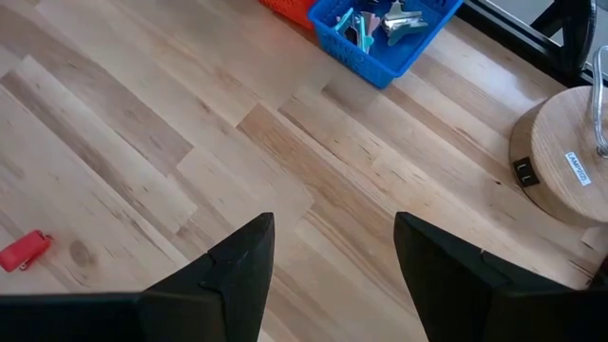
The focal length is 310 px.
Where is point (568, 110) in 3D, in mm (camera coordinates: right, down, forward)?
(258, -60, 304)

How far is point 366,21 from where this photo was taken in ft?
1.104

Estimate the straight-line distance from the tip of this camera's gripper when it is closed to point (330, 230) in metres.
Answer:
0.205

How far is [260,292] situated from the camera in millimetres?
87

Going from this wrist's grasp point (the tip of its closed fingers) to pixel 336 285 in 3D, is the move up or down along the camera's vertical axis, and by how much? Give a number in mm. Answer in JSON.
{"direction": "down", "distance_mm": 92}

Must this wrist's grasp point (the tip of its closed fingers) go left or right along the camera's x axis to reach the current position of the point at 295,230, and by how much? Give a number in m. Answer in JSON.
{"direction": "left", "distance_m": 0.024}

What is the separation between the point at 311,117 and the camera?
0.338 m

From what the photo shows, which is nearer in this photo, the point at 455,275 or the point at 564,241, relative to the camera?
the point at 455,275

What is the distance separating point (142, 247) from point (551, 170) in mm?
404

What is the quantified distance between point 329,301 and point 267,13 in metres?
0.331

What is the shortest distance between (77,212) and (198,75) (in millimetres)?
192

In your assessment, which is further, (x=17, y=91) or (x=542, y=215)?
(x=17, y=91)

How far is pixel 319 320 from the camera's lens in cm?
29.1

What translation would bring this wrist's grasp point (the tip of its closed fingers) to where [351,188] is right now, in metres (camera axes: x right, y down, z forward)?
(0.033, 0.000, 0.211)

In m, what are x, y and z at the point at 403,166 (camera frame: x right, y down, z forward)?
(0.099, -0.005, 0.325)

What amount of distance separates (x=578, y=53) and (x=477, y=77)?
95 mm

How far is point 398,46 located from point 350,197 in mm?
187

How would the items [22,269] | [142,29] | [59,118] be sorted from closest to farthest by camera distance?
[22,269] → [59,118] → [142,29]

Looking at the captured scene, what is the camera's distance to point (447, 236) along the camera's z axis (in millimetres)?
85

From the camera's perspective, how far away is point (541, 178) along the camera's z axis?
0.290 metres

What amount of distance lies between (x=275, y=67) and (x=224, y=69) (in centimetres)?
5.8

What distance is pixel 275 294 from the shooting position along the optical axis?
296 millimetres

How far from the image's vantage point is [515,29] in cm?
35.0

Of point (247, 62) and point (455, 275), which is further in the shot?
point (247, 62)

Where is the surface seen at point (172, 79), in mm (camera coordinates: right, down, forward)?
(-157, -105, 349)

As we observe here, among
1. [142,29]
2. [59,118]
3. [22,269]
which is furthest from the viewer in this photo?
[142,29]

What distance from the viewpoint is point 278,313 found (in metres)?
0.292
